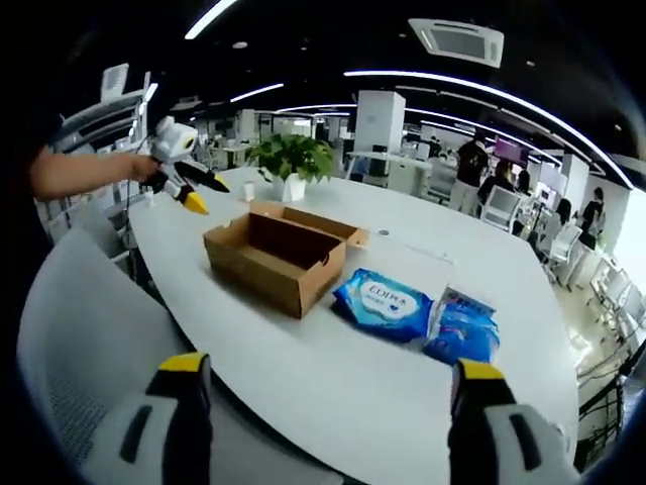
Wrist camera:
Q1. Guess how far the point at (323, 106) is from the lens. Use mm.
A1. 5173 mm.

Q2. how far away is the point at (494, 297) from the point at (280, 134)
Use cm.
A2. 89.7 cm.

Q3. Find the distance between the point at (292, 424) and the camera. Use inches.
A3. 8.2 in.

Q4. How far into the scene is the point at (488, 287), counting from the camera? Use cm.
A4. 46.0 cm.

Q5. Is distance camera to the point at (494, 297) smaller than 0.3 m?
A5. No.

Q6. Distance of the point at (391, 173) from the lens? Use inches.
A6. 123.5 in.

